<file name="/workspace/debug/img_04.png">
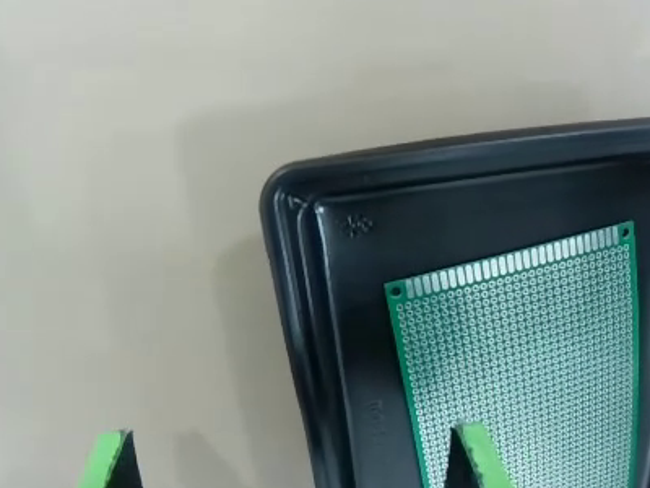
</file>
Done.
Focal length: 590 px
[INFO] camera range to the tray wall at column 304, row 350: 13.3cm
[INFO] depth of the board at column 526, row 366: 17.2cm
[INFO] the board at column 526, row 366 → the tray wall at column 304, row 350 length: 7.9cm
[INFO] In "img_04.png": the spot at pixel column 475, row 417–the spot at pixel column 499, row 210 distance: 6.5cm
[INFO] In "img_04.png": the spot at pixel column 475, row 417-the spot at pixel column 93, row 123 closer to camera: the spot at pixel column 93, row 123
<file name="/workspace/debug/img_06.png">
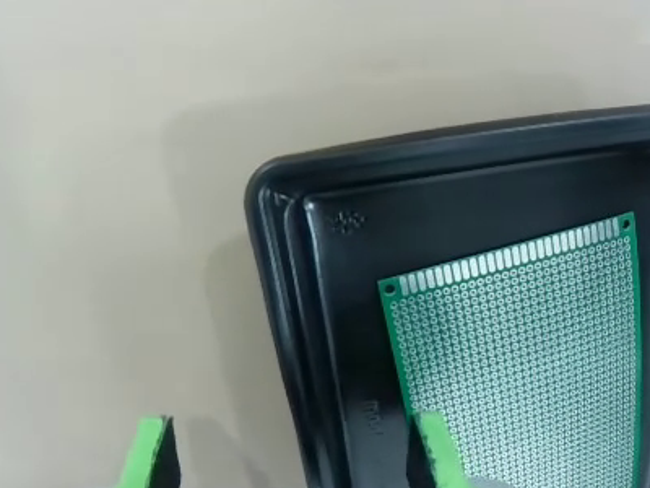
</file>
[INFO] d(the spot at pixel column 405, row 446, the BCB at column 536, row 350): 4.9cm
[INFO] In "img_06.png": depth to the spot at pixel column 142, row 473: 11.4cm
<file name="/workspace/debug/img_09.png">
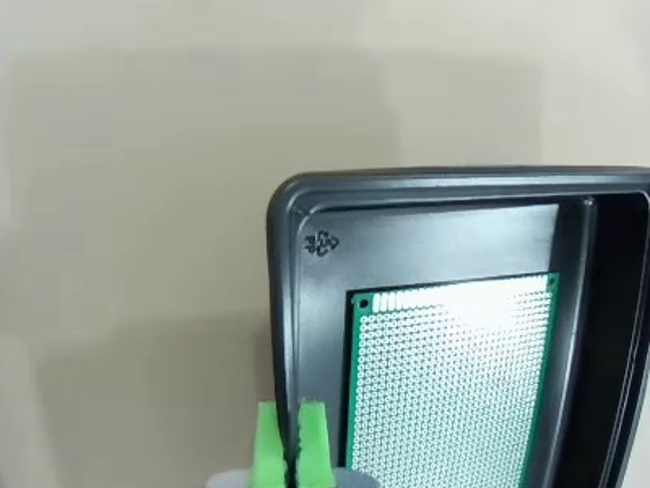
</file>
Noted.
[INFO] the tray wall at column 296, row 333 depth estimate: 12.5cm
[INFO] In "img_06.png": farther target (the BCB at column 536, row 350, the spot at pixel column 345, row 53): the BCB at column 536, row 350
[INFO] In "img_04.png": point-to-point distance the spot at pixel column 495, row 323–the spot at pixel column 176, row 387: 9.7cm
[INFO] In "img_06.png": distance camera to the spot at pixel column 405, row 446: 17.0cm
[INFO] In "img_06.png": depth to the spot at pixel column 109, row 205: 14.8cm
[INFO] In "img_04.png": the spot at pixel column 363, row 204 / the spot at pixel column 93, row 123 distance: 7.6cm
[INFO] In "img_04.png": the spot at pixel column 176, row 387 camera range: 16.7cm
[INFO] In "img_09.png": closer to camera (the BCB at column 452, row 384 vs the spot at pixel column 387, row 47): the BCB at column 452, row 384
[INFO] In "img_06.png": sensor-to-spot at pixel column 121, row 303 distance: 15.5cm
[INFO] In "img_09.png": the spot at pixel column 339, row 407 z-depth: 16.1cm
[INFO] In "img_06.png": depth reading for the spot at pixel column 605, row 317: 16.5cm
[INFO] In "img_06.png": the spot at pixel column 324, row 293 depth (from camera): 15.4cm
